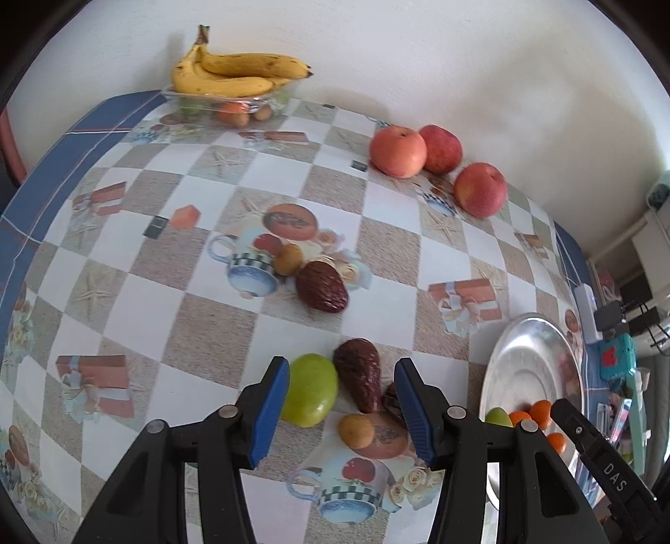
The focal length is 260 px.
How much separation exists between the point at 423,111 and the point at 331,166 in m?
0.22

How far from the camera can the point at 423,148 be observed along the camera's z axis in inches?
10.22

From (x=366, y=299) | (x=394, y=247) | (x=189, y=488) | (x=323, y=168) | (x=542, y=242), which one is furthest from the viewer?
(x=542, y=242)

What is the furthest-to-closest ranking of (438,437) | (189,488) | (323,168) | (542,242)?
(542,242) > (323,168) > (189,488) > (438,437)

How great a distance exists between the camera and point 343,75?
296 mm

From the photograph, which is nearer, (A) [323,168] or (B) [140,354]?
(B) [140,354]

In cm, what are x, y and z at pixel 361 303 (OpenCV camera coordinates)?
(1.8, 0.7, 21.4)

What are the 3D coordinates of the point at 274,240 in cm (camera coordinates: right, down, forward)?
(-5.7, -4.7, 21.5)

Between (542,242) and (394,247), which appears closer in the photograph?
(394,247)

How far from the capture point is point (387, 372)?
0.643ft

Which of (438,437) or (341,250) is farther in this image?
(341,250)

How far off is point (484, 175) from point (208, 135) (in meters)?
0.36

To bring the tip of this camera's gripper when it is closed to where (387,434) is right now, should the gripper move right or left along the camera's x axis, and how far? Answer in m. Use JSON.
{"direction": "right", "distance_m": 0.038}

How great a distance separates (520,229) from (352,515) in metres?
0.46

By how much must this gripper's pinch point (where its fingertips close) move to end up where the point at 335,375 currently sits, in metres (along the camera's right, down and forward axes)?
(-0.002, 0.017, 0.029)

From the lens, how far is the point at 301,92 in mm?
327

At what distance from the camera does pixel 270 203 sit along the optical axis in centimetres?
22.8

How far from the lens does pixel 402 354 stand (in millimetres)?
205

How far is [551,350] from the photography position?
0.24 metres

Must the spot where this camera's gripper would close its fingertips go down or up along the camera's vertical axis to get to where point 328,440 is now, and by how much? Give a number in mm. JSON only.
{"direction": "down", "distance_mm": 70}

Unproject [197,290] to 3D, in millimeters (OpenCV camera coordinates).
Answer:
(-112, -3, 182)

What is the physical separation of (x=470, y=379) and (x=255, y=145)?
34.5 cm

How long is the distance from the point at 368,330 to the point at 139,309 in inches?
7.51

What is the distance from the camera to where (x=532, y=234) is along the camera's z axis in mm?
354

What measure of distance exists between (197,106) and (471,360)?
0.46 meters

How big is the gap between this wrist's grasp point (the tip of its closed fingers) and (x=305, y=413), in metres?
0.04

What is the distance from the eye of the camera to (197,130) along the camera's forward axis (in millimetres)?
256
